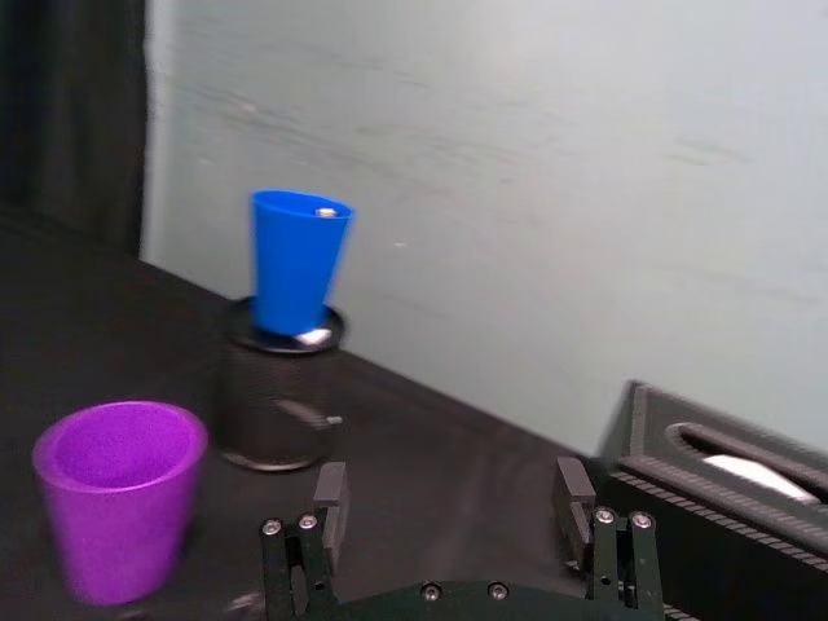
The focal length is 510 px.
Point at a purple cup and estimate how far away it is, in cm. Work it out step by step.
Location: (117, 465)
Edges: (107, 404), (158, 586)
Size in pixels = sqrt((158 - 107)**2 + (586 - 404)**2) = 189 px
Actual size ~ 9.2 cm
Depth = focal length * actual size / size in pixels = 510 * 9.2 / 189 = 24.8 cm
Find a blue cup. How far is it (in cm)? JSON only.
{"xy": [300, 227], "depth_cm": 29.0}
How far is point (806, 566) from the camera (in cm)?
27.0
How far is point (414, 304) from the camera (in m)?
0.827
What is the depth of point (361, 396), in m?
0.463
